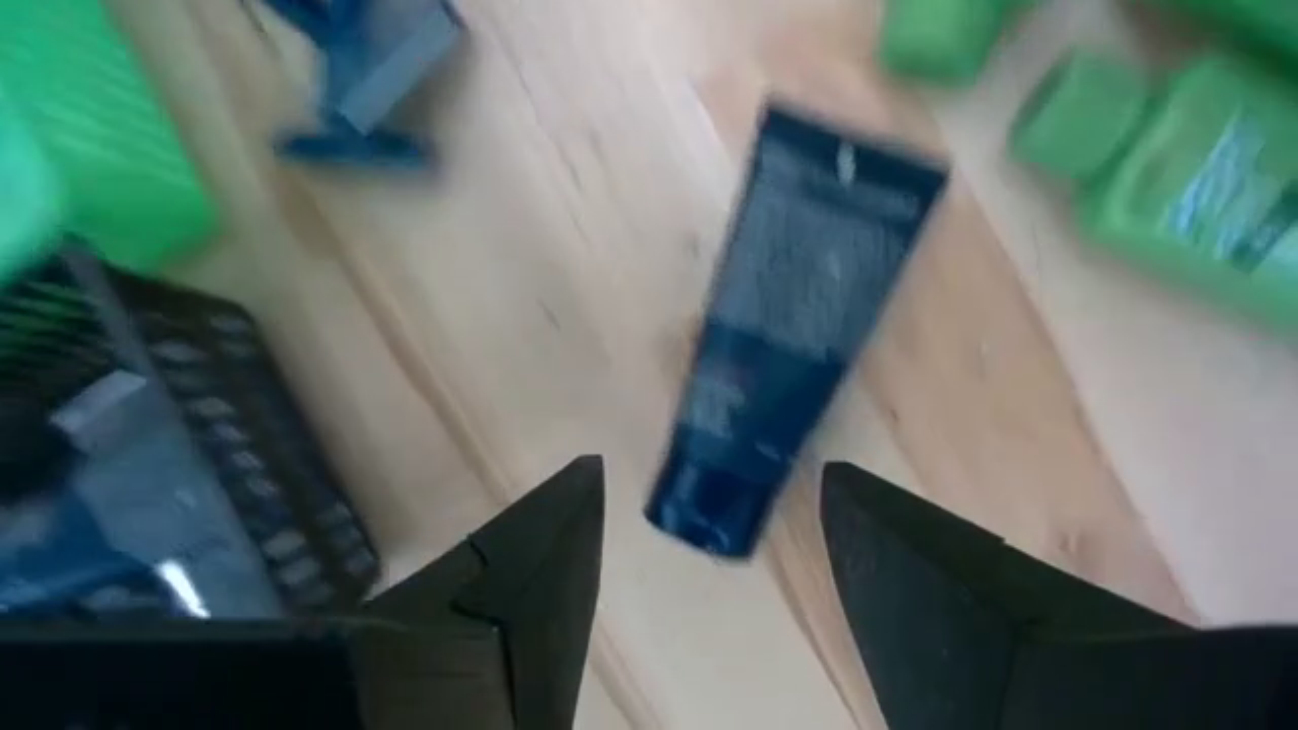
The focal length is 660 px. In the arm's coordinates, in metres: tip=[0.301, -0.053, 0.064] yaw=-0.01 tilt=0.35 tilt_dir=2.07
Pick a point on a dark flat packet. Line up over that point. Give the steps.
Dark flat packet: at (789, 333)
Where the gripper would land: (729, 452)
Error right in the image ≈ 0.013 m
Error up in the image ≈ 0.026 m
Image right, in the arm's axes = (cos(yaw), sin(yaw)) = (cos(-0.01), sin(-0.01)) = (1.000, -0.010)
Image up, in the arm's axes = (-sin(yaw), cos(yaw)) = (0.010, 1.000)
Move = error right × image right + error up × image up = 0.013 × (1.000, -0.010) + 0.026 × (0.010, 1.000) = (0.013, 0.026) m
Goal = tip + move = (0.301, -0.053) + (0.013, 0.026) = (0.314, -0.027) m
Length of the move = √(0.013² + 0.026²) = 0.029 m
Lined up before the move (within 0.02 m)? 0.029 ≥ 0.02, so no
